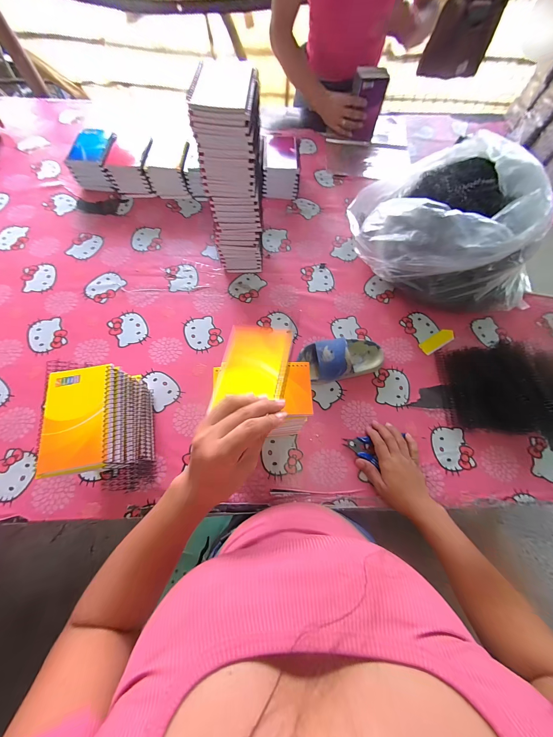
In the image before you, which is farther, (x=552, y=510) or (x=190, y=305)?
(x=552, y=510)

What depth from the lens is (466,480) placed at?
45.1 centimetres

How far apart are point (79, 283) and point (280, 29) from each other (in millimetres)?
985

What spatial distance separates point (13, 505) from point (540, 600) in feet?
5.99

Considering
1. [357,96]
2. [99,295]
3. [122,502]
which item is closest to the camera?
[122,502]

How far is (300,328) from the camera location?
0.56 m

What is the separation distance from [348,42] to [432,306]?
1.04 meters

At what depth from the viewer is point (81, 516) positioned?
0.42 m

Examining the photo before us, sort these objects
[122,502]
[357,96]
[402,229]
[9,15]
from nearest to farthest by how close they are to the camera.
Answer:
1. [122,502]
2. [402,229]
3. [357,96]
4. [9,15]

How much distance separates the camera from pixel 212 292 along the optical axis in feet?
1.92

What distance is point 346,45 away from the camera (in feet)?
2.89

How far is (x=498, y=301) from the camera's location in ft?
1.88

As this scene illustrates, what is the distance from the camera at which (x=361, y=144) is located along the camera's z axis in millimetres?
805

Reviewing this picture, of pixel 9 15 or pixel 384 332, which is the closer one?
pixel 384 332

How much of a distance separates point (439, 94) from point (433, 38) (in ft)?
0.79

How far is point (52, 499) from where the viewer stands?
42.1 cm

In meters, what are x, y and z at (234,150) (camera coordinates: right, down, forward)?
(-0.066, -0.342, 0.397)

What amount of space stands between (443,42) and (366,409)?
1.76 meters

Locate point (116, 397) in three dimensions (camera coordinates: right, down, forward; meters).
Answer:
(-0.222, 0.040, 0.352)

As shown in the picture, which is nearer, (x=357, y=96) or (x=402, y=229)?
(x=402, y=229)

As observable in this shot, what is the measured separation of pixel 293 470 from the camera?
1.476 feet

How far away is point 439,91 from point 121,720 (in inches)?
86.39

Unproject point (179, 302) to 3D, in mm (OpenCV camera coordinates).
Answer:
(-218, -149, 572)
